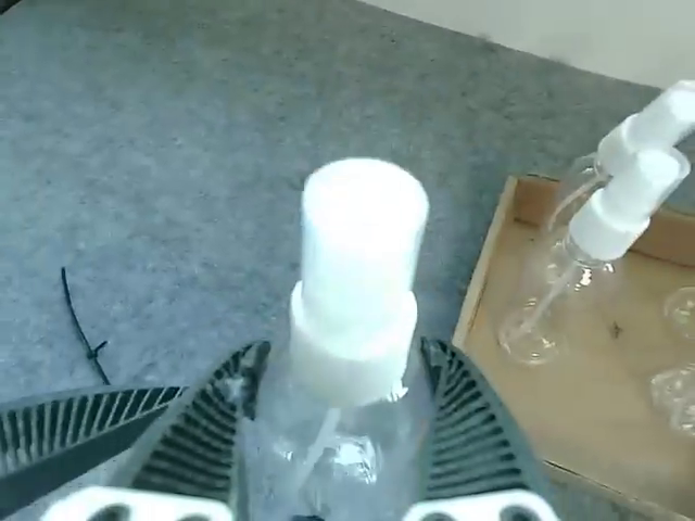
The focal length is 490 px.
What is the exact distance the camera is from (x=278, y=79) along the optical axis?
1.370ft

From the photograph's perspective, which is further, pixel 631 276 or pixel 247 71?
pixel 247 71

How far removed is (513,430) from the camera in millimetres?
91

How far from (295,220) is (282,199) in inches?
0.89

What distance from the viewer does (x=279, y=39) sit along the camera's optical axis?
0.44 metres

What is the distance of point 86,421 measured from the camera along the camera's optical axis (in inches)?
5.61

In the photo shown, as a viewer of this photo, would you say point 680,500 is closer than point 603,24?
Yes

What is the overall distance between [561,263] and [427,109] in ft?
0.71

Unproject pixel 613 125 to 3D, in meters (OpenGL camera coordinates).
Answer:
(0.184, 0.099, -0.358)

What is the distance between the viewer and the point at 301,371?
0.11 metres

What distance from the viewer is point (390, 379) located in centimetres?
10.4

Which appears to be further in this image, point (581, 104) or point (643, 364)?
point (581, 104)

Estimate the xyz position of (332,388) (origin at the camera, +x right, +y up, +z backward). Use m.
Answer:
(-0.006, -0.027, -0.104)

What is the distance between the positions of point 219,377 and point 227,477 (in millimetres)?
26

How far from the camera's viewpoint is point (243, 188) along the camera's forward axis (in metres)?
0.36

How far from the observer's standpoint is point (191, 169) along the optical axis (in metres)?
0.38

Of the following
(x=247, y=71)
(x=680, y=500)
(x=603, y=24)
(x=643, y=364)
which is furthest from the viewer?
(x=247, y=71)

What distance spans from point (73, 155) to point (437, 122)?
29.1cm

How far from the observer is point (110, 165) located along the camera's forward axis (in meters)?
0.39

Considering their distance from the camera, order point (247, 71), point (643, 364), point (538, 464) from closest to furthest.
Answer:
point (538, 464) < point (643, 364) < point (247, 71)

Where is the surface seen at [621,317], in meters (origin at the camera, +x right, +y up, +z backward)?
(0.152, -0.033, -0.287)

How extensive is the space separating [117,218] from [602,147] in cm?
31.8

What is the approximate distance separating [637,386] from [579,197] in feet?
0.38
